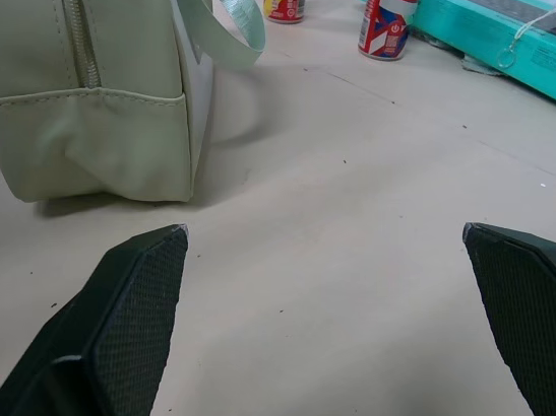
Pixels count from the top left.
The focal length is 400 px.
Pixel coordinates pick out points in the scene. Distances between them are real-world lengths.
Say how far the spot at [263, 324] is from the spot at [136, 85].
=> 12.2 cm or so.
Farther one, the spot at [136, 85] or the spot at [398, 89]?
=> It would be the spot at [398, 89].
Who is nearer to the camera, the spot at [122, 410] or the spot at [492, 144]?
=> The spot at [122, 410] sits closer.
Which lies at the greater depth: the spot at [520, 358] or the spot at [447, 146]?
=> That would be the spot at [447, 146].
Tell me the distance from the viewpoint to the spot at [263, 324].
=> About 18.3 cm.
